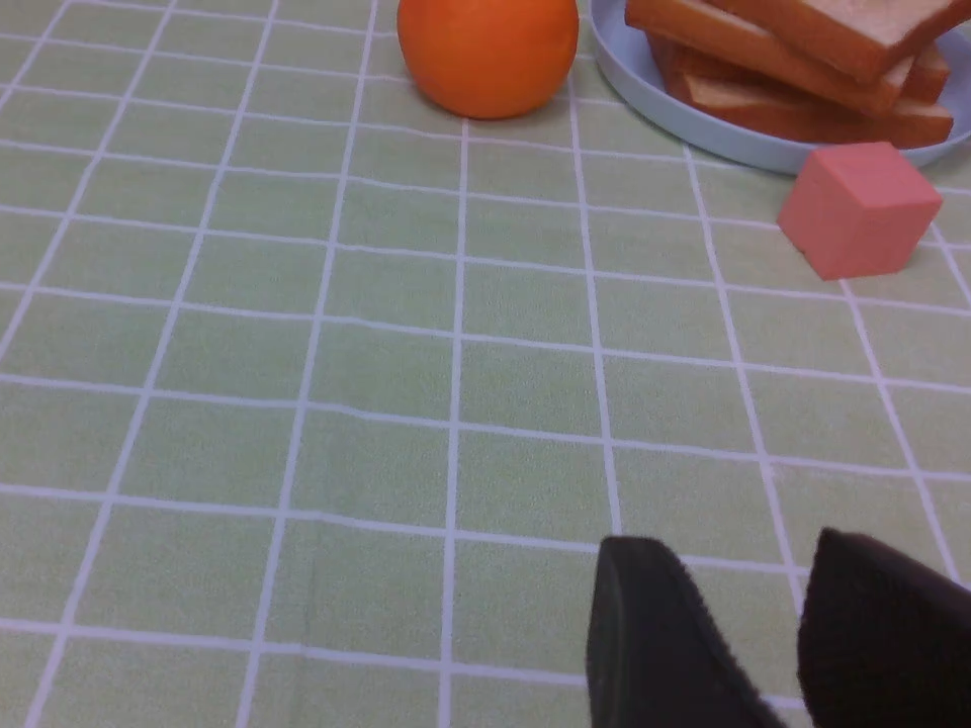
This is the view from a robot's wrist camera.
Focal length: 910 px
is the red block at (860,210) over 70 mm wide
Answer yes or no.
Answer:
no
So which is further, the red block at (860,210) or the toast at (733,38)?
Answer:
Looks like the toast.
